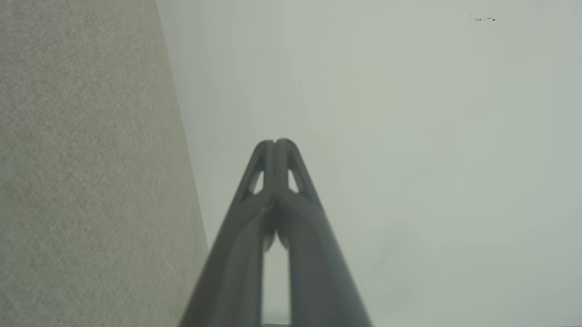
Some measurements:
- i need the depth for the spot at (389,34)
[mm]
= 583
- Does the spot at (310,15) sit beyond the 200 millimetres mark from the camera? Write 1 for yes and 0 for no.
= 1
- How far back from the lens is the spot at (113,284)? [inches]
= 10.4
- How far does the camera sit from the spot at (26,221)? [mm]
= 173
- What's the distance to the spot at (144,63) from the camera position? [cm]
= 30.0
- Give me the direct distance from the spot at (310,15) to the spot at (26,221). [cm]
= 51.6
